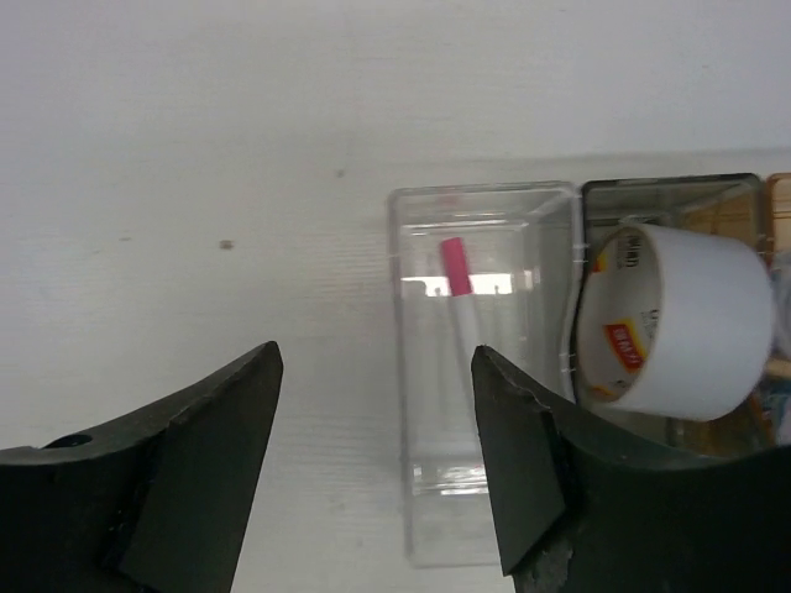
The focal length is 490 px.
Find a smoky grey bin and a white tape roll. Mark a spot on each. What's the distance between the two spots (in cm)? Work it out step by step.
Smoky grey bin: pixel (668, 183), depth ≈ 20.3 cm
White tape roll: pixel (686, 321), depth ≈ 18.1 cm
Difference across the image ≈ 5.8 cm
Depth difference = 20.3 - 18.1 = 2.2 cm
Straight-line distance = √(difference across the image² + depth difference²) = √(5.8² + 2.2²) = 6.2 cm
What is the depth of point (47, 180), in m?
0.262
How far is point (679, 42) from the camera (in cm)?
26.8
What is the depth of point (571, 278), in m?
0.210
